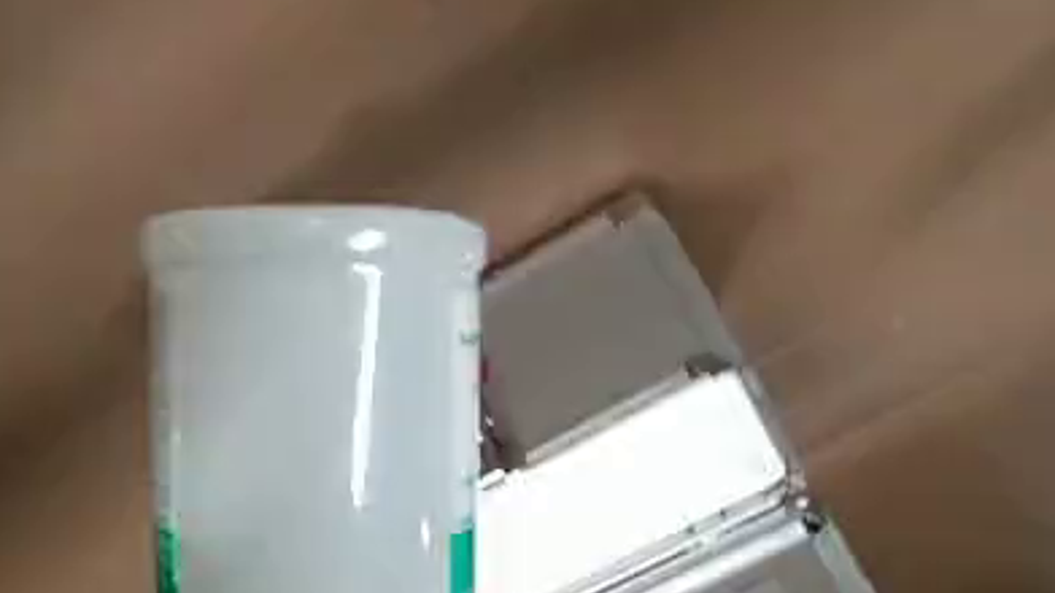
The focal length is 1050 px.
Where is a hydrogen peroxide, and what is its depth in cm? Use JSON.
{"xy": [314, 521], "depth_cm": 12.4}
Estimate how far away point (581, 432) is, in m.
0.474
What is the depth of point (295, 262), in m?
0.121
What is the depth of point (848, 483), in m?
0.875
